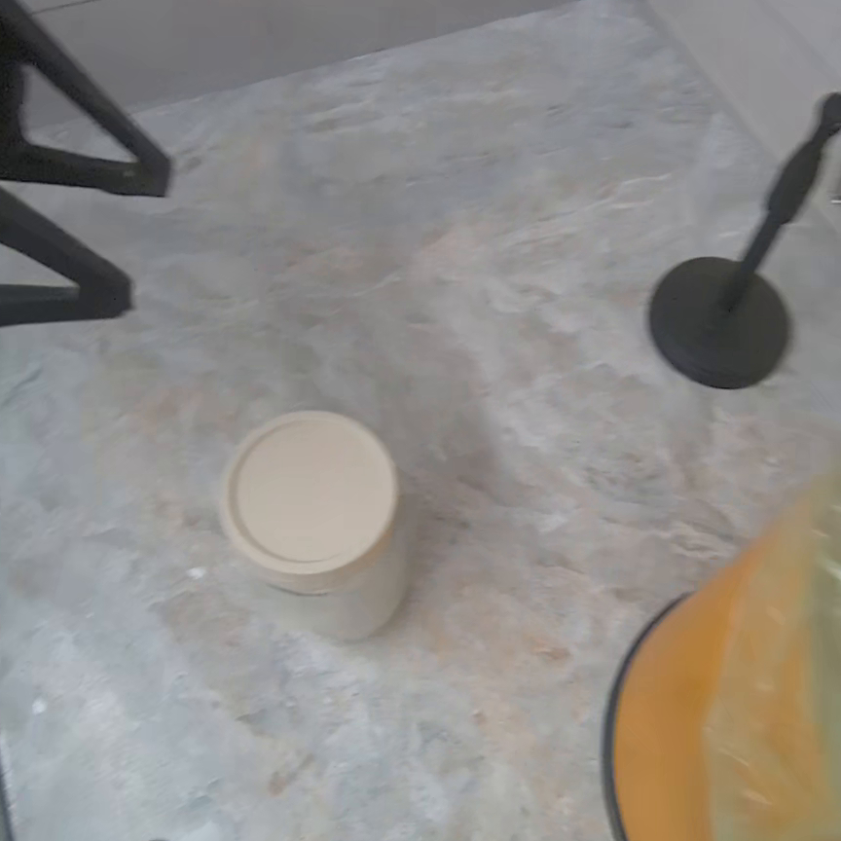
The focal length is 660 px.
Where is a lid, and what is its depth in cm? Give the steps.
Location: (312, 484)
Edges: (242, 554), (377, 439)
Size in pixels = √((377 − 242)² + (554 − 439)²) = 177 px
Actual size ≈ 7.9 cm
Distance from the camera = focal length × actual size / size in pixels = 660 × 7.9 / 177 = 29.5 cm
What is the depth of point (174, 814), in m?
0.377
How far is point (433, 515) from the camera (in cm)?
46.5
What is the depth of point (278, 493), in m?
0.312
